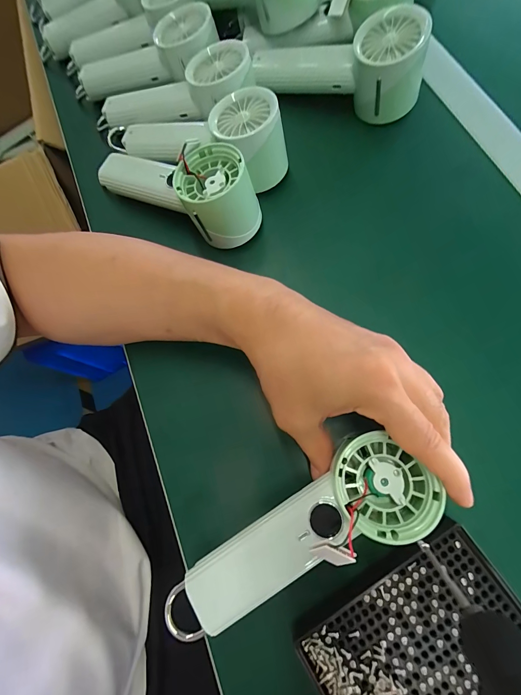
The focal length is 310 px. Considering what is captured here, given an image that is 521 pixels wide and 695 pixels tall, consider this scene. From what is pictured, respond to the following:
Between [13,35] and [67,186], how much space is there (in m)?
0.35

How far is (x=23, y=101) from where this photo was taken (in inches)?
25.83

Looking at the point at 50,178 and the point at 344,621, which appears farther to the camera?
the point at 50,178

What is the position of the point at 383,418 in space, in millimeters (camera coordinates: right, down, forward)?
(68, 39, 171)

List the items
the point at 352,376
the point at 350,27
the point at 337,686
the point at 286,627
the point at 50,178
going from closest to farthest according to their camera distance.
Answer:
the point at 352,376, the point at 337,686, the point at 286,627, the point at 350,27, the point at 50,178

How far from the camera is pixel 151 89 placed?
1.092ft

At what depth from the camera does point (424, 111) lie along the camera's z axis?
1.048 feet

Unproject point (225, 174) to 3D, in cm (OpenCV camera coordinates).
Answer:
(-3.0, -14.8, 26.5)

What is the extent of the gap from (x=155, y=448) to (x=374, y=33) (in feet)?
1.36

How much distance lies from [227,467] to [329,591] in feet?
0.38

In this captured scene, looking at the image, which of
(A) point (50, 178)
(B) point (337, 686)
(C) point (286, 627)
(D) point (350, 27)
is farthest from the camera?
(A) point (50, 178)

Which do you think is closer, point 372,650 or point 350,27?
point 372,650

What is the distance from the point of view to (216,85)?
277mm

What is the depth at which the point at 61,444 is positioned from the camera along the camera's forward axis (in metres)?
0.42

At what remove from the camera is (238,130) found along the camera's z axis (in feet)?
0.89

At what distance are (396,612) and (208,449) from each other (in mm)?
173

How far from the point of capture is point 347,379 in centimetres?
16.5

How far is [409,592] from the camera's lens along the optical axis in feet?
0.68

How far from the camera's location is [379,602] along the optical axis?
0.21m

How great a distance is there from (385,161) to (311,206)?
3.79 inches

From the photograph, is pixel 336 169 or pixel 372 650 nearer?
pixel 372 650

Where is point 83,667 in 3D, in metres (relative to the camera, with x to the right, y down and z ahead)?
(-0.143, 0.257, 0.249)

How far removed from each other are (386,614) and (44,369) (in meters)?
1.19
